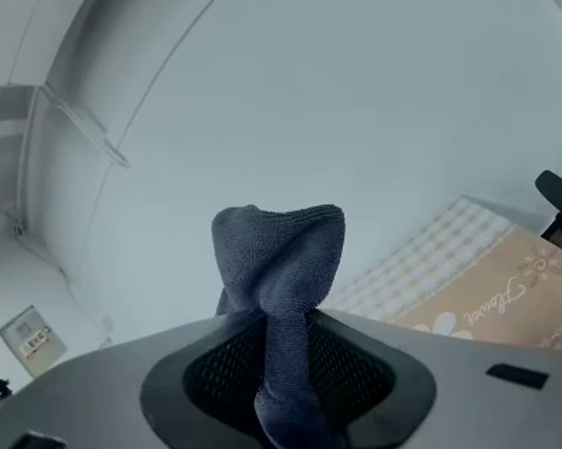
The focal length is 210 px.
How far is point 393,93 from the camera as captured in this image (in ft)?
2.327

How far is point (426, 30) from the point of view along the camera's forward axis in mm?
572

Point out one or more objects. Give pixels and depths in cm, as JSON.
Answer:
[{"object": "dark blue-grey cloth", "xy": [282, 290], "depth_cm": 10.0}]

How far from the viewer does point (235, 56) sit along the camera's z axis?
2.484ft

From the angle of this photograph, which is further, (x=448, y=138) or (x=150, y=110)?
(x=150, y=110)

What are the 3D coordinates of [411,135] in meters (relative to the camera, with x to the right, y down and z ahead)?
(0.541, -0.357, 0.757)

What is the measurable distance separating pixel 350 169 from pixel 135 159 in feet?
3.709

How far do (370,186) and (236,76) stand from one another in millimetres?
756

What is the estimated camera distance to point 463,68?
59.7 centimetres

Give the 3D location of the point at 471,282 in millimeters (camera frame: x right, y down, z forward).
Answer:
(533, 175, 485)

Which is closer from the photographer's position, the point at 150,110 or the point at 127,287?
the point at 150,110

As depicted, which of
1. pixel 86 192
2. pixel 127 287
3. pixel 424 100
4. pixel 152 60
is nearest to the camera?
pixel 424 100

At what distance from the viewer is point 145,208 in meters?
1.143

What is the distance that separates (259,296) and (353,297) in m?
0.884

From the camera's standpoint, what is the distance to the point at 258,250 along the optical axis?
0.100 metres

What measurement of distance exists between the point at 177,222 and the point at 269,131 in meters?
0.709

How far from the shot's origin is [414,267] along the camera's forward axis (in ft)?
2.345

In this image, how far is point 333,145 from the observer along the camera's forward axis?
837mm
